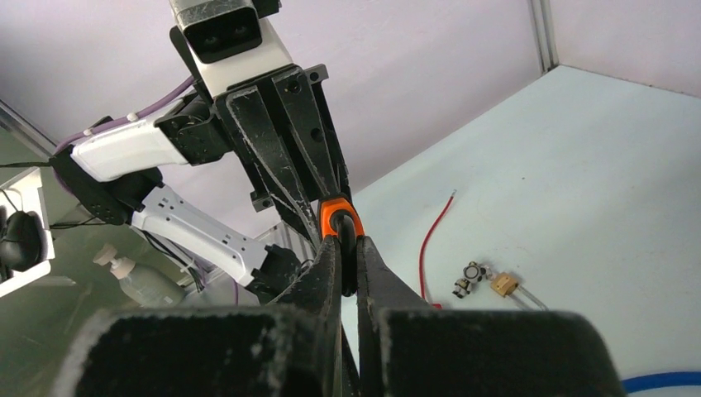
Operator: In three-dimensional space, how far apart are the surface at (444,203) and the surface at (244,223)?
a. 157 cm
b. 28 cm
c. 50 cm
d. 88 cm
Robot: c
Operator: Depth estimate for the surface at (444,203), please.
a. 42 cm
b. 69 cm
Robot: b
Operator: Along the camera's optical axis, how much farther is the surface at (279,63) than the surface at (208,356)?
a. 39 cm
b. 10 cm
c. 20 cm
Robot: c
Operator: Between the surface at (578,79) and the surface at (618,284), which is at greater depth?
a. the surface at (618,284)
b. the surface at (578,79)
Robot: b
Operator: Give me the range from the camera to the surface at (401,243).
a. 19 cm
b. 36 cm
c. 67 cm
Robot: c
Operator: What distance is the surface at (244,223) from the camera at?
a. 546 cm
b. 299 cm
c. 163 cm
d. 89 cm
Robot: d
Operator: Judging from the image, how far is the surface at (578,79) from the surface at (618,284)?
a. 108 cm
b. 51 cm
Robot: b
